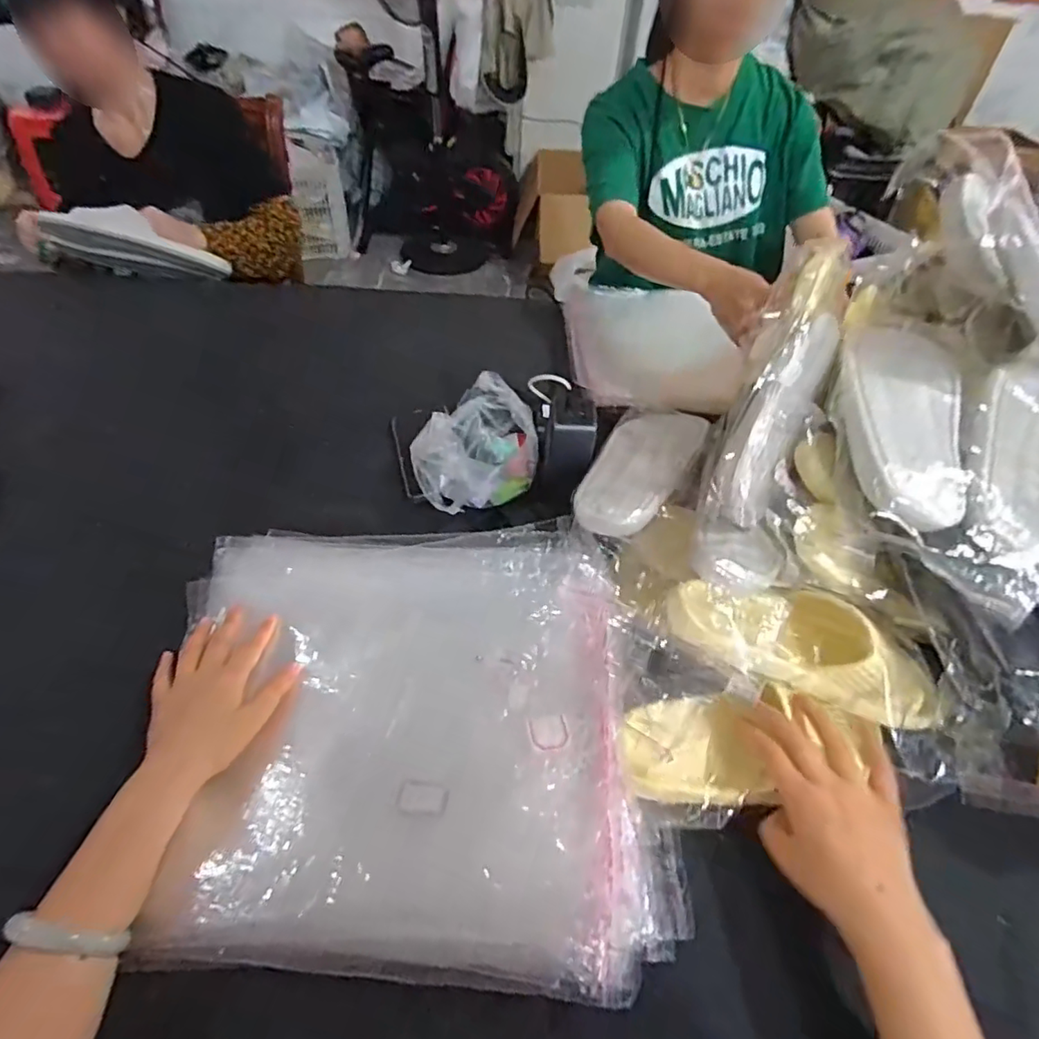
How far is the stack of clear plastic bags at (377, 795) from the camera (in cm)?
46.0
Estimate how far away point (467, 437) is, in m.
0.622
